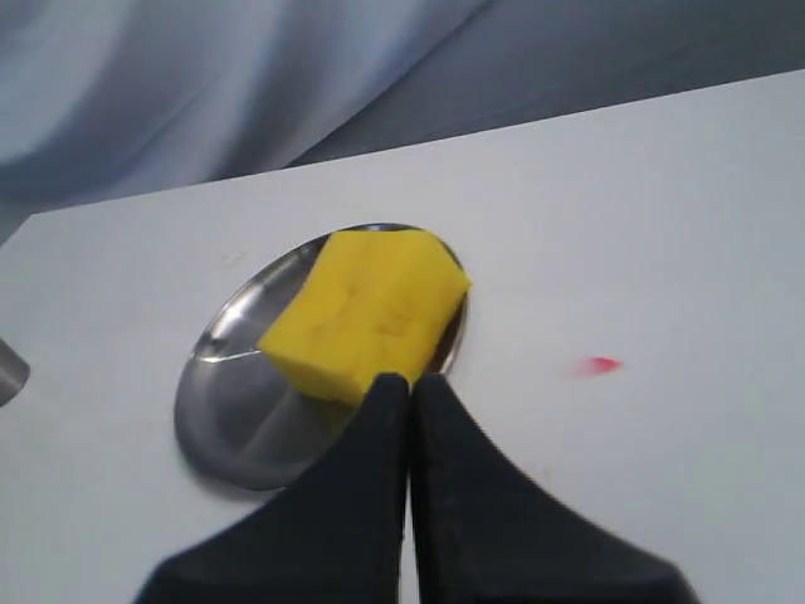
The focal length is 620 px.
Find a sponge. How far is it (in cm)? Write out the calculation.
Position in the image: (379, 298)
Endpoints: (314, 395), (425, 232)
Size in pixels = √((425 - 314)² + (395 - 232)²) = 197 px
Actual size ≈ 14.8 cm
Depth = focal length · actual size / size in pixels = 620 · 14.8 / 197 = 46.6 cm
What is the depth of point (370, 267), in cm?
45.5
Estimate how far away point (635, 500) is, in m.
0.347
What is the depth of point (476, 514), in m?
0.073
